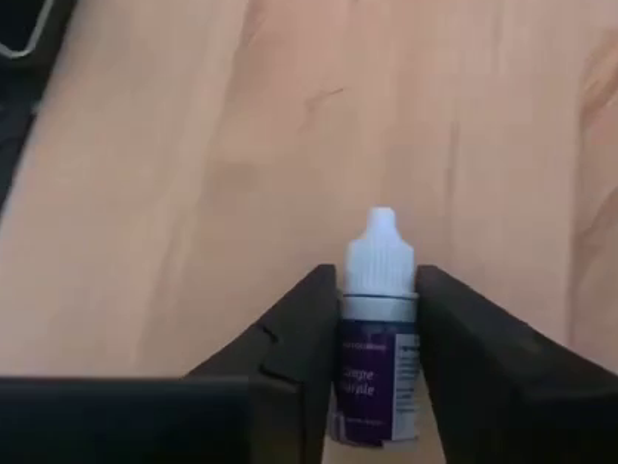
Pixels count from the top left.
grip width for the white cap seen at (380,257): 0.013 metres
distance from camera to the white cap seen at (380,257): 0.098 metres
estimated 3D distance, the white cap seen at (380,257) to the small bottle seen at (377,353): 0.019 metres
